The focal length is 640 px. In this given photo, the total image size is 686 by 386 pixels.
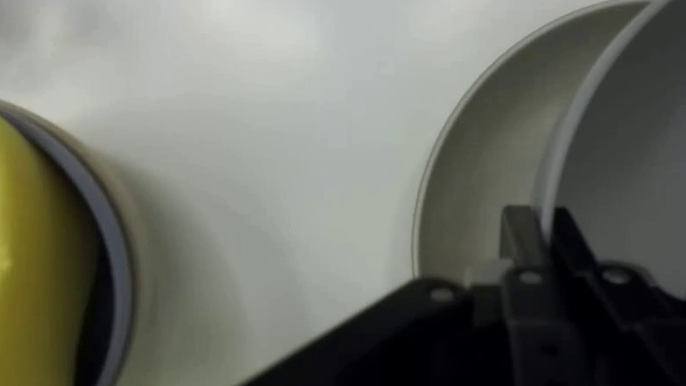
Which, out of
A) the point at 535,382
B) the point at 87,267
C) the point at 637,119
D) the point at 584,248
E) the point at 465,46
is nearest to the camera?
the point at 535,382

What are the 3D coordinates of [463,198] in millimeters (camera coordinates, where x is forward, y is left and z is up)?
(289, -55, -2)

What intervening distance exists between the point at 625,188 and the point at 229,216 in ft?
0.620

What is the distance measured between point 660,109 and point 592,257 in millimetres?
95

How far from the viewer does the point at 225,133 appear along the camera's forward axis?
0.321 meters

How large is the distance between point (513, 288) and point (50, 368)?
16.1 cm

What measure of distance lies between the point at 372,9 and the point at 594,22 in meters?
0.107

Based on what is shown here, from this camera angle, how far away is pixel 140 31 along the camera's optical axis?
32.1 centimetres

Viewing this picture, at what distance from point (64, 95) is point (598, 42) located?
25.3 cm

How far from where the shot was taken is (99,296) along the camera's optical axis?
25.2cm

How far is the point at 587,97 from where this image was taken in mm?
160

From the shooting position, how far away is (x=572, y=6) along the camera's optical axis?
0.307 m

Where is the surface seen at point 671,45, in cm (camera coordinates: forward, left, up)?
(18.7, -10.2, 4.6)

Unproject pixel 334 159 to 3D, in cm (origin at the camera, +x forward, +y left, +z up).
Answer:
(31.8, 0.4, 1.7)

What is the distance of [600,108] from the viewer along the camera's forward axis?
190 mm

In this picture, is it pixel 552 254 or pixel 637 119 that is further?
pixel 637 119

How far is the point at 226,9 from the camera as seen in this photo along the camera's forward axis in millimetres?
318

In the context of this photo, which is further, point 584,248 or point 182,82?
point 182,82

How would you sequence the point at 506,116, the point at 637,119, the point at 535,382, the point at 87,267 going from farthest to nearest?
the point at 506,116 → the point at 87,267 → the point at 637,119 → the point at 535,382

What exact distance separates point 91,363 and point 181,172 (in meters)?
0.106

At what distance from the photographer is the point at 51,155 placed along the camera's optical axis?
9.17 inches

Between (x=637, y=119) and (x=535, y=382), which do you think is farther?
(x=637, y=119)

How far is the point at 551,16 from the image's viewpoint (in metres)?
0.308
